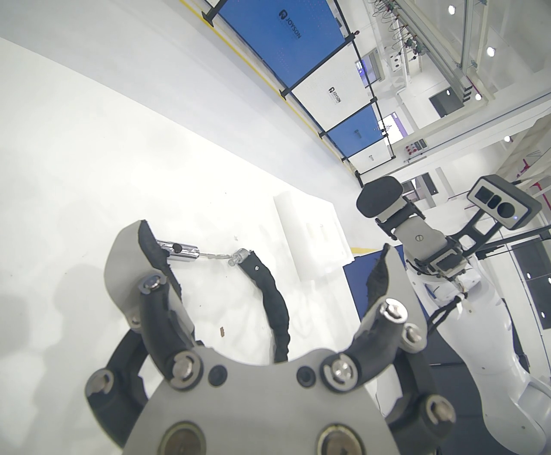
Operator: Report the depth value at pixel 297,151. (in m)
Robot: 2.78m
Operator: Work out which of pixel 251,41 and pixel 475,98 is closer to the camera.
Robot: pixel 251,41
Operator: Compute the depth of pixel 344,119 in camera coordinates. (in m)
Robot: 3.88m
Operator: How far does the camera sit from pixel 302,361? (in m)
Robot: 0.06m
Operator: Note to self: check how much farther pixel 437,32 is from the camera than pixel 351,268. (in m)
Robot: 2.20m
